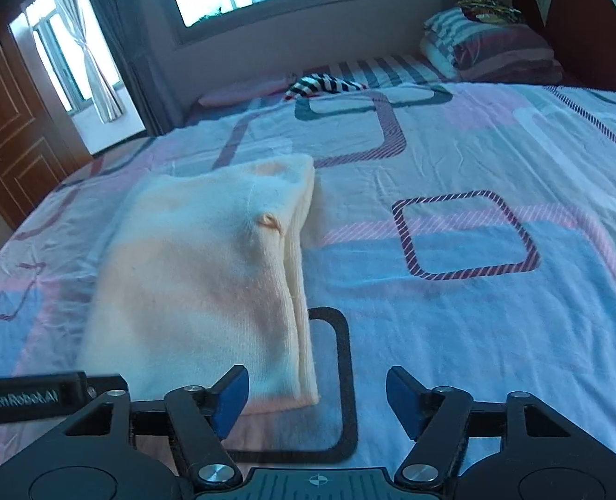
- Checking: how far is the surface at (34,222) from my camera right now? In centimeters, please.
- Somewhere near 52.4cm.
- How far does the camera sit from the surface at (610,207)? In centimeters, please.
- That's 24.1cm.
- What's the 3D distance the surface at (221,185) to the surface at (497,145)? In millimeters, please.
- Close to 316mm.
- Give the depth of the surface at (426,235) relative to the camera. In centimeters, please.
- Estimated at 27.5cm.
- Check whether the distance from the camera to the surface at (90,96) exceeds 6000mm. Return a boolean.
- False
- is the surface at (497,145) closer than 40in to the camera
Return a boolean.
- True
